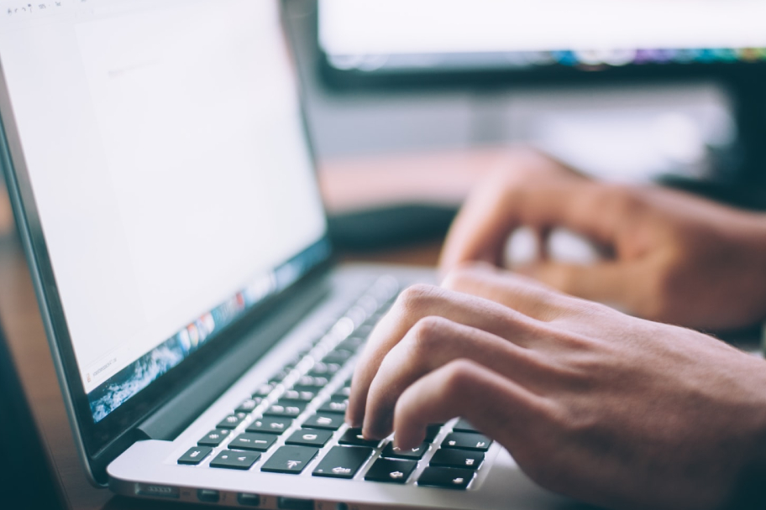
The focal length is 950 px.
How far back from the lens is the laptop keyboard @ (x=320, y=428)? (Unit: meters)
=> It's about 0.392 m away.
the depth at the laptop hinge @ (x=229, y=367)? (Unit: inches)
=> I'd say 17.6 in.
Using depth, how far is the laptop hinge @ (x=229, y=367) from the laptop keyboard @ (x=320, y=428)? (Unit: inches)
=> Roughly 3.0 in in a straight line.
